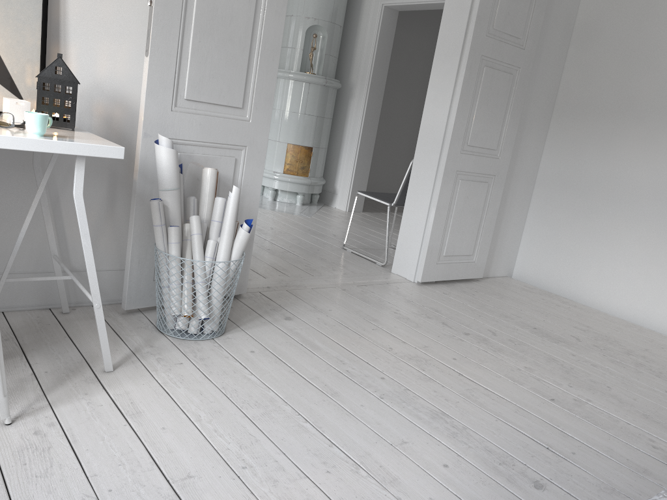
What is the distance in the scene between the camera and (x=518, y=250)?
4515 millimetres

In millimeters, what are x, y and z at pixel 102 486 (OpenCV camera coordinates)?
(-571, 590, 1428)

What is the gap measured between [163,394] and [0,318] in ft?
2.78

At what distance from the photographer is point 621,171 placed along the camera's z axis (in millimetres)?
3898

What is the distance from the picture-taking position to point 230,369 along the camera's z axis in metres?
2.16

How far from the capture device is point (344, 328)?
9.16ft

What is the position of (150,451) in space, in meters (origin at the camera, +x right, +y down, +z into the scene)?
(-0.51, 0.56, 1.60)

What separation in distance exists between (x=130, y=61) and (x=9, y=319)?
1136mm

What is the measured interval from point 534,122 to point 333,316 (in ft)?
7.52

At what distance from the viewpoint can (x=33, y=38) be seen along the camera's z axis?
6.80ft

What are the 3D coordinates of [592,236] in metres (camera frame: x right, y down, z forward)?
(1.82, -0.08, 4.06)

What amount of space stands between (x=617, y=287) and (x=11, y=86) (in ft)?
12.1

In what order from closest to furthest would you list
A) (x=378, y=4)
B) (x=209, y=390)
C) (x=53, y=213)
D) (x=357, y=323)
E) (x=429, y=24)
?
(x=209, y=390)
(x=53, y=213)
(x=357, y=323)
(x=378, y=4)
(x=429, y=24)

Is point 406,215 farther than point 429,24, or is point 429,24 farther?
point 429,24

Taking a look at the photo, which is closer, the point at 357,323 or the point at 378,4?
the point at 357,323

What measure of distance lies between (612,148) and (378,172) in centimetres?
382

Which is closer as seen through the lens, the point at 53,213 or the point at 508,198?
the point at 53,213

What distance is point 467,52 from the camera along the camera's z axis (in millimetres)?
3475

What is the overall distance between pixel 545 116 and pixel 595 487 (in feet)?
10.1

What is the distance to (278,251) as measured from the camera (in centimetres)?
405

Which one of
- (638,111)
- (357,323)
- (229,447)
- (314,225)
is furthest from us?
(314,225)

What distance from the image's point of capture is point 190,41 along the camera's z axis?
2367 mm

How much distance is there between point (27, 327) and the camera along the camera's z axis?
87.4 inches
